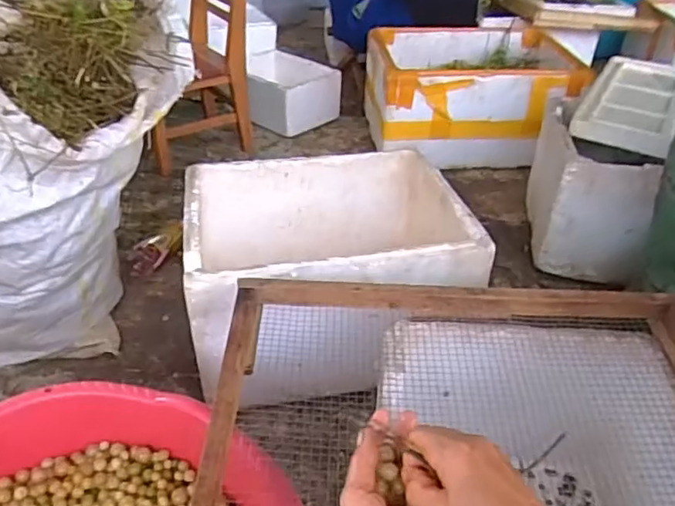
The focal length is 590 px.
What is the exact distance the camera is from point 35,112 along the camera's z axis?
2.527ft

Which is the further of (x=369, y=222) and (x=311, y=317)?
(x=369, y=222)

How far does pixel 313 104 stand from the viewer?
74.30 inches

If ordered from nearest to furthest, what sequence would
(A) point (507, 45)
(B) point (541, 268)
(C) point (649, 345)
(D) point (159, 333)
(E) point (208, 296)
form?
1. (C) point (649, 345)
2. (E) point (208, 296)
3. (D) point (159, 333)
4. (B) point (541, 268)
5. (A) point (507, 45)

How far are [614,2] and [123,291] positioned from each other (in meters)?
1.856

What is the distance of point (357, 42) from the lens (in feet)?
6.661

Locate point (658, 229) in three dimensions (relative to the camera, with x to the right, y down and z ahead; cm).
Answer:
(57.7, -4.2, 105.4)

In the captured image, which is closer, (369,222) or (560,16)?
(369,222)

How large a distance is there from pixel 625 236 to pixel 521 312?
0.615 metres

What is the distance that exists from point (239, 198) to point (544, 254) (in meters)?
0.701

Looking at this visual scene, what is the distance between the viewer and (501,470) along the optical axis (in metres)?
0.373

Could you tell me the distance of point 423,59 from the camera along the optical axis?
190.7 cm

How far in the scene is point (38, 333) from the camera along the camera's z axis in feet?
3.426

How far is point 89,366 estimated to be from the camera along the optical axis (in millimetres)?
1093

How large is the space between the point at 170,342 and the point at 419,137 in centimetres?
91.5

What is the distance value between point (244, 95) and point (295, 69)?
48.5cm

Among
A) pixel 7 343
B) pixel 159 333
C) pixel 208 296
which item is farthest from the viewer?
pixel 159 333

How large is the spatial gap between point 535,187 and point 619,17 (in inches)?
38.05

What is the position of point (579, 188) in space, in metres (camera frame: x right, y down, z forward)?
(0.511, -0.136, 1.238)

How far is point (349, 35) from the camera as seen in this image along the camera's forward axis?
2.045 meters

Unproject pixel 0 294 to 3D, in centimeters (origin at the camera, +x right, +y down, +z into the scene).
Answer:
(-52.8, 6.5, 92.0)

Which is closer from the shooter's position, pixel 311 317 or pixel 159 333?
pixel 311 317

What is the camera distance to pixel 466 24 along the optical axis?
200.4 centimetres
